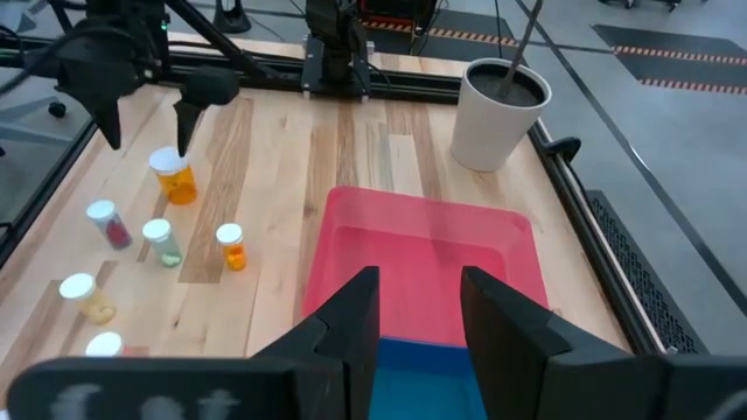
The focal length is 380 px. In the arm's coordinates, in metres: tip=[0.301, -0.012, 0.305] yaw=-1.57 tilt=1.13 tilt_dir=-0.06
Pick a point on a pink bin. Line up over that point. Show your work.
Pink bin: at (413, 235)
Going straight down, the gripper lands: below the image
Offset right in the image ≈ 0.077 m
Offset up in the image ≈ 0.295 m
Image right, in the arm's axes = (cos(yaw), sin(yaw)) = (cos(-1.57), sin(-1.57)) = (0.001, -1.000)
Image up, in the arm's axes = (-sin(yaw), cos(yaw)) = (1.000, 0.001)
Move = offset right · image right + offset up · image up = 0.077 · (0.001, -1.000) + 0.295 · (1.000, 0.001) = (0.295, -0.077) m
New position = tip + move = (0.301, -0.012) + (0.295, -0.077) = (0.596, -0.089) m
Distance to move = √(0.295² + (-0.077)²) = 0.305 m
Lined up to begin with (within 0.02 m)? 0.305 ≥ 0.02, so no
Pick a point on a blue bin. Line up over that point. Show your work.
Blue bin: at (424, 383)
Going straight down, the gripper lands: below the image
Offset right in the image ≈ 0.076 m
Offset up in the image ≈ 0.087 m
Image right, in the arm's axes = (cos(yaw), sin(yaw)) = (cos(-1.57), sin(-1.57)) = (0.001, -1.000)
Image up, in the arm's axes = (-sin(yaw), cos(yaw)) = (1.000, 0.001)
Move = offset right · image right + offset up · image up = 0.076 · (0.001, -1.000) + 0.087 · (1.000, 0.001) = (0.087, -0.076) m
New position = tip + move = (0.301, -0.012) + (0.087, -0.076) = (0.388, -0.088) m
Distance to move = √(0.087² + (-0.076)²) = 0.116 m
Lined up to begin with (within 0.02 m)? 0.116 ≥ 0.02, so no
